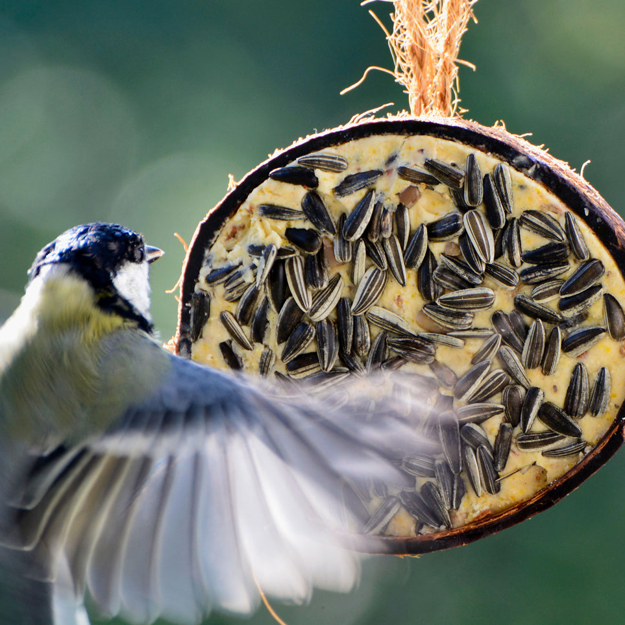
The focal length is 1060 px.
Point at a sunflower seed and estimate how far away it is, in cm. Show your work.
Pixel: (450, 440)
Opposite edges: (445, 412), (456, 474)
Size in pixels = √((456 - 445)² + (474 - 412)²) = 63 px
Actual size ≈ 1.4 cm
Depth = focal length × actual size / size in pixels = 1060 × 1.4 / 63 = 23.6 cm
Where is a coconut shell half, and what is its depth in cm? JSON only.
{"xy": [459, 317], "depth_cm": 23.2}
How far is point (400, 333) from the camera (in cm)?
23.4
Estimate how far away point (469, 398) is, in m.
0.232
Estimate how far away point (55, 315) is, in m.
0.221
